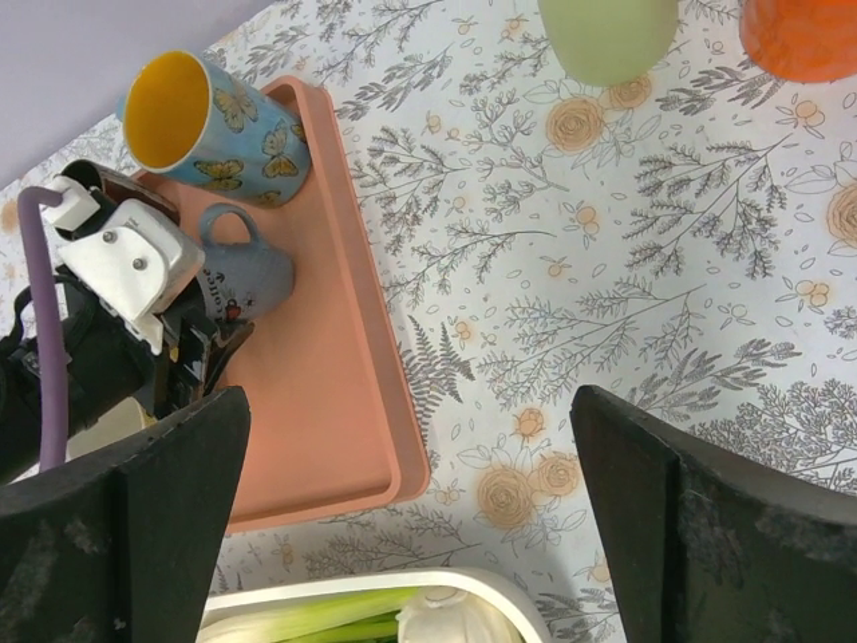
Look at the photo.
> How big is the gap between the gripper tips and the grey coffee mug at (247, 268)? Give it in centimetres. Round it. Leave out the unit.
29
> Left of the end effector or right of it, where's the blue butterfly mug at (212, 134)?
left
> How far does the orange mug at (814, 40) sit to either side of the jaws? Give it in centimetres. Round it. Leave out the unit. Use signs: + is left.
-22
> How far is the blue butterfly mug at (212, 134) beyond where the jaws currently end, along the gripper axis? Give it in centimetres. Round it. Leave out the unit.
26
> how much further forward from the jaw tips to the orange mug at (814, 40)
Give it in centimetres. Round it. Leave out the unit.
23
